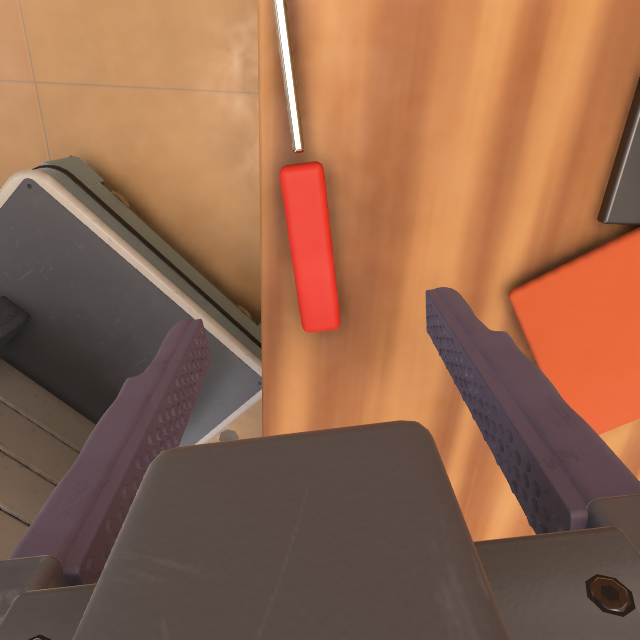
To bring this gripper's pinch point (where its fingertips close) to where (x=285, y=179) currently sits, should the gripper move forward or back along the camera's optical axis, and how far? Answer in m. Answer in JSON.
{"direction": "forward", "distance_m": 0.050}

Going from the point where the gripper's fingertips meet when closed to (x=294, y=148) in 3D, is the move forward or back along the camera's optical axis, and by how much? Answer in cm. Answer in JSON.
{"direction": "forward", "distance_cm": 4.8}

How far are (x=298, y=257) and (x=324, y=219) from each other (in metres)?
0.024

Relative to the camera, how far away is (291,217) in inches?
8.92

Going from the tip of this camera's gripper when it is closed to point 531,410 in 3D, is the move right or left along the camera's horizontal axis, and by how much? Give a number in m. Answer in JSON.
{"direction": "right", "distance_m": 0.046}

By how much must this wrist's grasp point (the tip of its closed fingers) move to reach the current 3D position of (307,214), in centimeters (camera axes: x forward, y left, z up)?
(5.7, 0.5, 5.4)

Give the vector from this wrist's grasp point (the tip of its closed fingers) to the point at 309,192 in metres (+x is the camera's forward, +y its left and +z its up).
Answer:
(0.053, 0.004, 0.064)

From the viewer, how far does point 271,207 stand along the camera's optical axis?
9.37 inches

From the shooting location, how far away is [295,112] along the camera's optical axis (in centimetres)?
21.0

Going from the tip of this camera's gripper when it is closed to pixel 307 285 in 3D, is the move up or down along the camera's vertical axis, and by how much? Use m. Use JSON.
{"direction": "up", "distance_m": 0.020}

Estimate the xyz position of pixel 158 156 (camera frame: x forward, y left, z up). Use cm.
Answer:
(90.0, 31.9, 32.3)

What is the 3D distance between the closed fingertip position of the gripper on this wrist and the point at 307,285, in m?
0.076

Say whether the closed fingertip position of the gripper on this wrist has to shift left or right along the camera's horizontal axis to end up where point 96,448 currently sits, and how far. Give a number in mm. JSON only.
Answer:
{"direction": "left", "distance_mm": 49}

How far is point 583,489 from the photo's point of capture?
7.6cm

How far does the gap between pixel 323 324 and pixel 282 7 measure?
148 millimetres

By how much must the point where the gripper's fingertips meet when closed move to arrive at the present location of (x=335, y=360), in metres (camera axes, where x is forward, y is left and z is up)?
(0.109, -0.011, -0.023)

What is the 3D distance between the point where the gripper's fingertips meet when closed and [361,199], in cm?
9.7

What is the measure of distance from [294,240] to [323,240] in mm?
15

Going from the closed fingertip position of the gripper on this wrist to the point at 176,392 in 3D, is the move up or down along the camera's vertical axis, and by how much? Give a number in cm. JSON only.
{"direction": "down", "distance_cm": 1.9}

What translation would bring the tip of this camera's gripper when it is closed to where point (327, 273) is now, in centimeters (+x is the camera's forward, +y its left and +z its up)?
(7.1, -0.5, 2.6)
